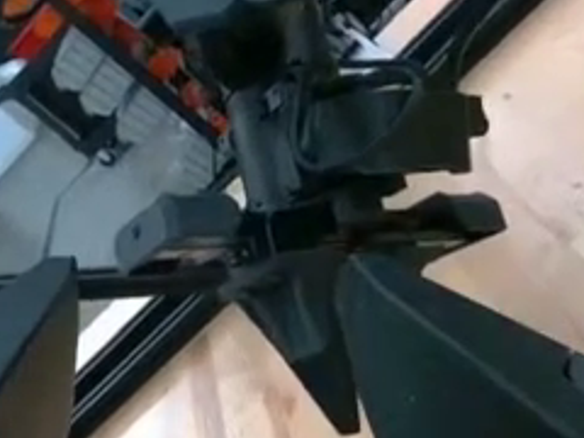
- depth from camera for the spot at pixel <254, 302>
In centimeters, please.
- about 35.2 centimeters
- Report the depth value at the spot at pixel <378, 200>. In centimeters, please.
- about 35.0 centimeters
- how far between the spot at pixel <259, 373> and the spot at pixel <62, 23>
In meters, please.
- about 2.341 meters
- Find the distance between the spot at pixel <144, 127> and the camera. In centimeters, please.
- about 279.9 centimeters
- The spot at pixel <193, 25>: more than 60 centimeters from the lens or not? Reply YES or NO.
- NO
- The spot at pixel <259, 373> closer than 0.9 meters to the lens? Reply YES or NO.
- YES
